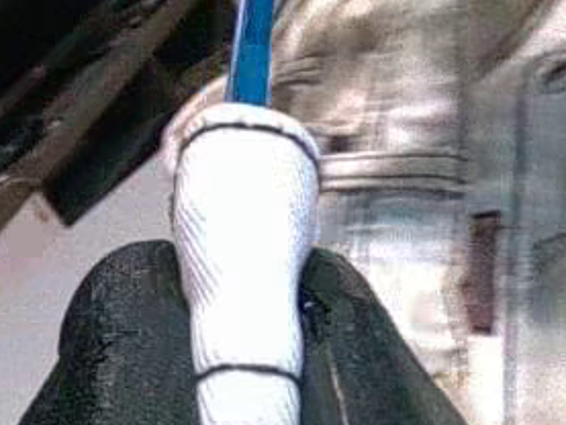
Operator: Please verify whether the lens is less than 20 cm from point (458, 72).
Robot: No
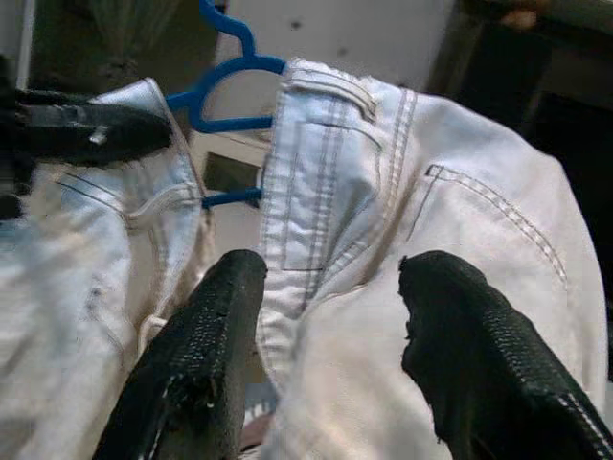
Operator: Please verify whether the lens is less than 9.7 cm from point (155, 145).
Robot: No
